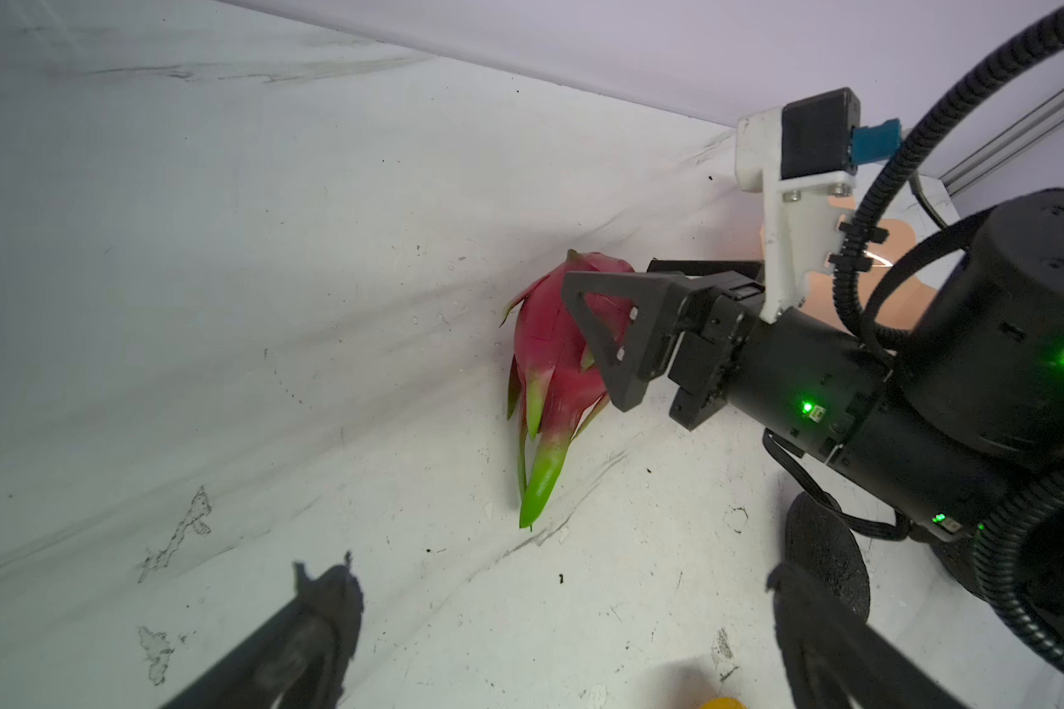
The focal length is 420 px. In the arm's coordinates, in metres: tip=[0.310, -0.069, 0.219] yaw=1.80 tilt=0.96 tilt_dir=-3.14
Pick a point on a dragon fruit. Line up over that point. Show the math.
Dragon fruit: pixel (556, 384)
Where the gripper would land: (476, 580)
Error right in the image ≈ 0.029 m
Error up in the image ≈ 0.100 m
Image right, in the arm's axes = (cos(yaw), sin(yaw)) = (cos(1.80), sin(1.80)) = (-0.227, 0.974)
Image up, in the arm's axes = (-sin(yaw), cos(yaw)) = (-0.974, -0.227)
Move = error right * image right + error up * image up = 0.029 * (-0.227, 0.974) + 0.100 * (-0.974, -0.227) = (-0.104, 0.006) m
Target = tip + move = (0.310, -0.069) + (-0.104, 0.006) = (0.206, -0.063) m
Distance to move = sqrt((-0.104)^2 + 0.006^2) = 0.104 m
Lined up to begin with (within 0.02 m)? 0.104 >= 0.02, so no
